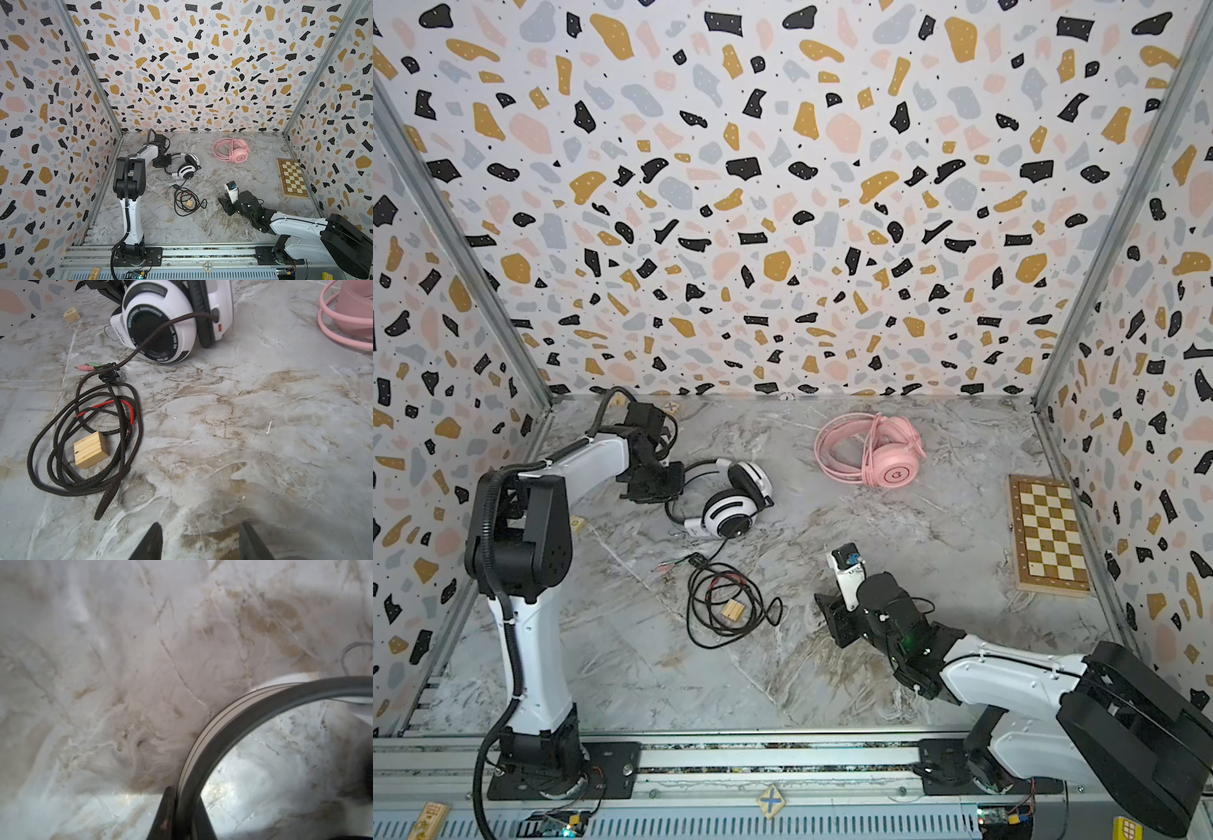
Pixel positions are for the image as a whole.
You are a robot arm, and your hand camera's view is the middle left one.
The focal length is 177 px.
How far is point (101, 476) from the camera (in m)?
0.19
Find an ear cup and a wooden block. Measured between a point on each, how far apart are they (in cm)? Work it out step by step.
Ear cup: at (170, 315), depth ≈ 20.3 cm
Wooden block: at (91, 450), depth ≈ 20.0 cm
Gap in the image plane ≈ 17.0 cm
Depth gap = 20.3 - 20.0 = 0.3 cm
Distance = sqrt(gap in the image plane^2 + depth gap^2) = sqrt(17.0^2 + 0.3^2) = 17.0 cm
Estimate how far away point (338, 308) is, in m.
0.24
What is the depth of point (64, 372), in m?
0.30
